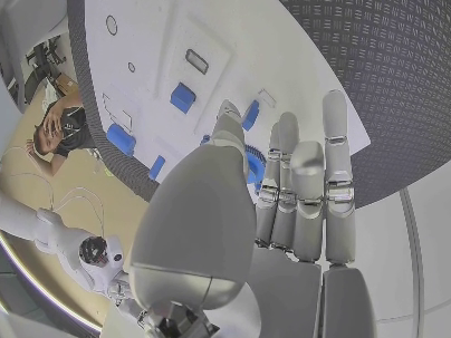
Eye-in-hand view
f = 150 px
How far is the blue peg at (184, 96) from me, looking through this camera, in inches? 5.8in
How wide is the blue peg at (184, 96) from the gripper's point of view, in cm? 2.3cm
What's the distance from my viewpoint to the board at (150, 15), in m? 0.105m
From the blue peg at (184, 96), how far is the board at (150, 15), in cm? 7.8cm
